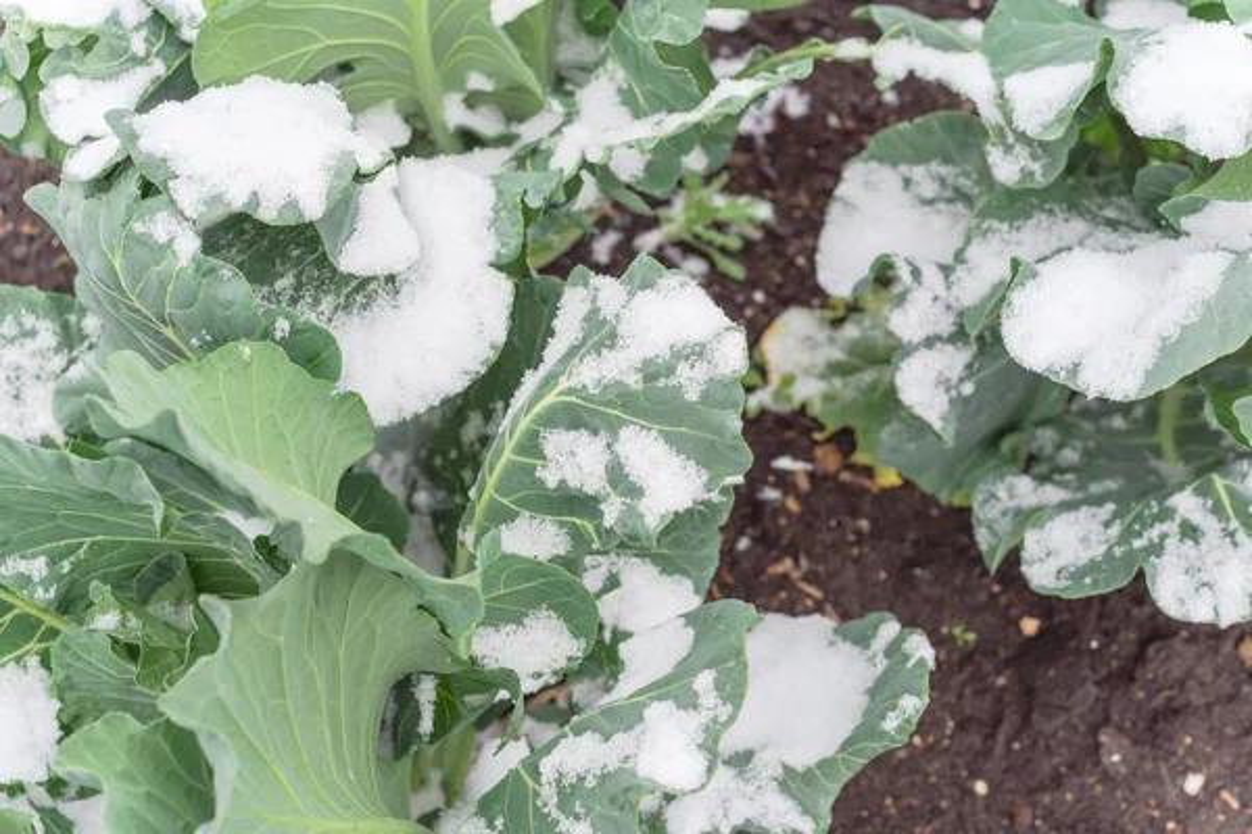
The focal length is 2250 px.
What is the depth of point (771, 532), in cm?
187.2
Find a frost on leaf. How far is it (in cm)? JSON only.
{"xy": [253, 149], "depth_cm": 141.7}
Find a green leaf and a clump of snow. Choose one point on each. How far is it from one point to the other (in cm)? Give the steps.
Green leaf: at (268, 451), depth ~ 130.6 cm
Clump of snow: at (432, 299), depth ~ 148.5 cm
Gap across the image ~ 12.6 cm
Depth gap = 148.5 - 130.6 = 17.9 cm
Total distance = sqrt(gap across the image**2 + depth gap**2) = sqrt(12.6**2 + 17.9**2) = 21.9 cm
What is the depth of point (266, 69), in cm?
148.3
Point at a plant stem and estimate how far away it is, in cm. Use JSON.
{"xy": [1169, 424], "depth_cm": 171.8}
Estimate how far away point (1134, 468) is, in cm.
170.8
